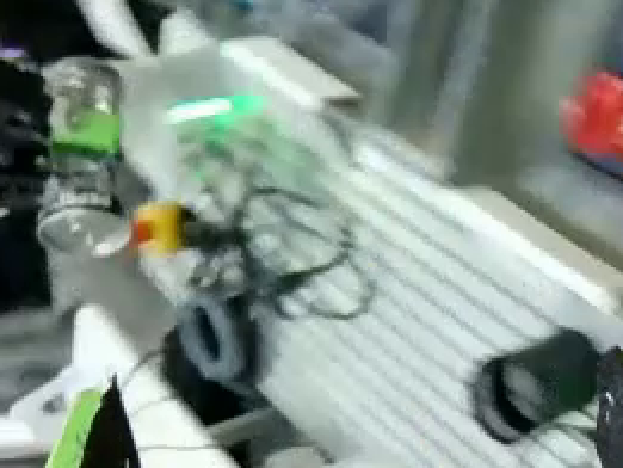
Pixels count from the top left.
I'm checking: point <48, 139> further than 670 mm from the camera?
no

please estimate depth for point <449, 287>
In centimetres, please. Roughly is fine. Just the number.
89

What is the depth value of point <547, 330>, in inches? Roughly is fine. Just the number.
31

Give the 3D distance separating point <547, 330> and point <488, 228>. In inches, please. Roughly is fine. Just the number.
13

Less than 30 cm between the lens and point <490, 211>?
no

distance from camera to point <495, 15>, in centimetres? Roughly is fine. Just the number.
50

